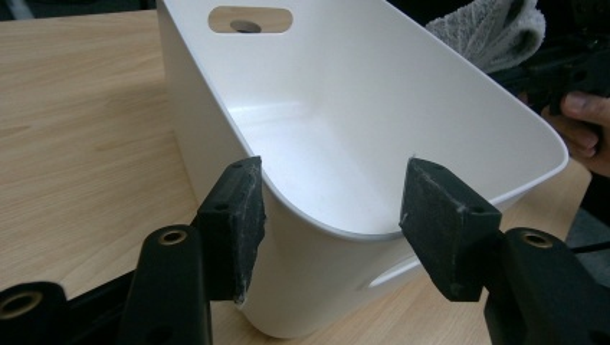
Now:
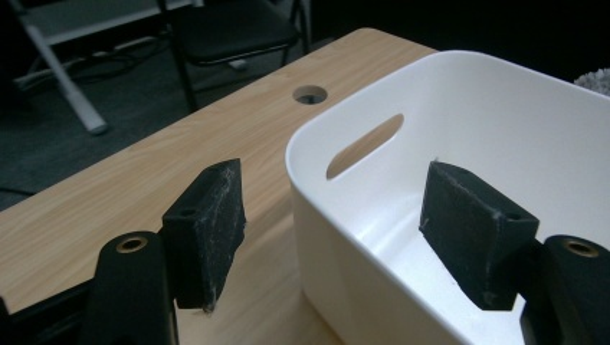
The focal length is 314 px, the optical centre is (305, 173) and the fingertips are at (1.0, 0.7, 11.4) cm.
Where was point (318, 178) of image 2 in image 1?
[198, 24]
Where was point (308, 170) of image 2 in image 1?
[186, 7]
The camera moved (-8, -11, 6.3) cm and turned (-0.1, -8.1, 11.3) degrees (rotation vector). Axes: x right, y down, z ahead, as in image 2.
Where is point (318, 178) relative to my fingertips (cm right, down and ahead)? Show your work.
In image 1: (198, 24)
Lens distortion: small
With the camera's turn undone = (198, 24) rotated by (0.1, 8.1, -11.3) degrees = (220, 48)
Parallax in y = 48 - 178 = -130 px
Pixels from centre = 48 - 173 = -125 px
Depth = (focal length * move down - pixels from centre * move ahead) / parallax = (314 * (-11) - (-125) * 6.3) / (-130) = (-3454 - (-787.5)) / (-130) = -2666.5 / (-130) = 20.5 cm
Right of the camera = (x - centre x) * depth / focal length = (318 - 305) * 20.5 / 314 = 0.8 cm
Down from the camera = (y - centre y) * depth / focal length = (178 - 173) * 20.5 / 314 = 0.3 cm
Offset = (right, down, depth) - fingertips = (0.8, 0.3, 20.5) - (1.0, 0.7, 11.4) = (-0.2, -0.4, 9.1) cm
Between the fingers? no
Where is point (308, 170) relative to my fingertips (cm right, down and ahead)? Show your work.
In image 1: (186, 7)
Lens distortion: small
With the camera's turn undone = (186, 7) rotated by (0.1, 8.1, -11.3) degrees = (206, 35)
Parallax in y = 35 - 170 = -135 px
Pixels from centre = 35 - 173 = -138 px
Depth = (focal length * move down - pixels from centre * move ahead) / parallax = (314 * (-11) - (-138) * 6.3) / (-135) = (-3454 - (-869.4)) / (-135) = -2584.6 / (-135) = 19.1 cm
Right of the camera = (x - centre x) * depth / focal length = (308 - 305) * 19.1 / 314 = 0.2 cm
Down from the camera = (y - centre y) * depth / focal length = (170 - 173) * 19.1 / 314 = -0.2 cm
Offset = (right, down, depth) - fingertips = (0.2, -0.2, 19.1) - (1.0, 0.7, 11.4) = (-0.8, -0.9, 7.7) cm
Between the fingers? no
